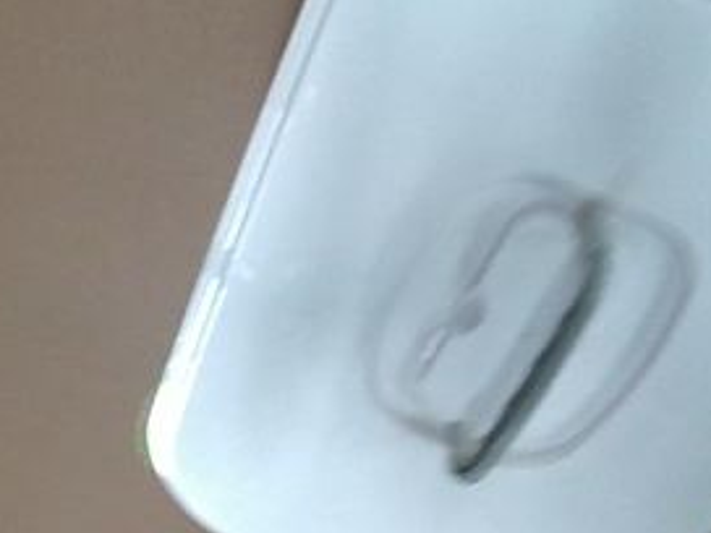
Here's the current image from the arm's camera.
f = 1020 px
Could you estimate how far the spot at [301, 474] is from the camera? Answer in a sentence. It's about 43.5 cm away.
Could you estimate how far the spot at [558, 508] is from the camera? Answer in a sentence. It's about 43.4 cm away.
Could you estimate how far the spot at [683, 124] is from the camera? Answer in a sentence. It's about 34.4 cm away.
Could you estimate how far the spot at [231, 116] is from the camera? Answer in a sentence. It's about 51.9 cm away.
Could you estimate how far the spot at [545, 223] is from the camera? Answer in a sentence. It's about 36.7 cm away.
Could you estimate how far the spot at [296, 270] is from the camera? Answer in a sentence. It's about 38.4 cm away.
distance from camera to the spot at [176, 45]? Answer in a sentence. The camera is 50.2 cm from the spot at [176, 45].
